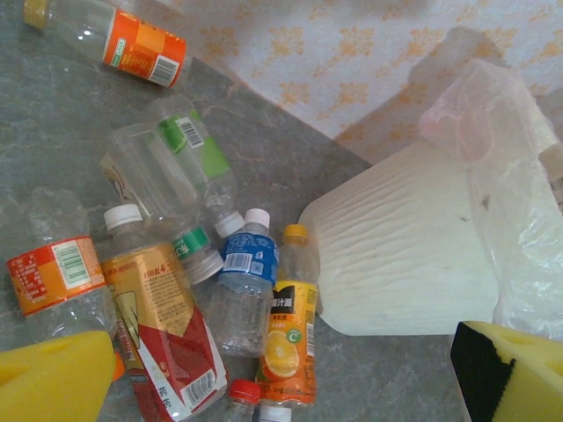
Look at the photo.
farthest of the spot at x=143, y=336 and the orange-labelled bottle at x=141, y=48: The orange-labelled bottle at x=141, y=48
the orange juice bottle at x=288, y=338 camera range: 0.363 metres
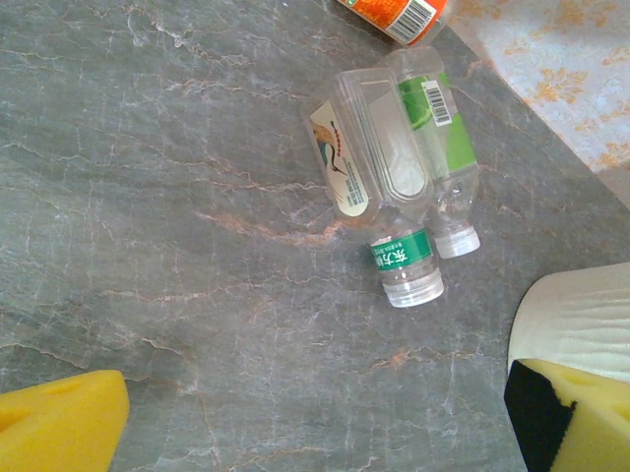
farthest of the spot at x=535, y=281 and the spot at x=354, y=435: The spot at x=535, y=281
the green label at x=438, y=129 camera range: 0.279 metres
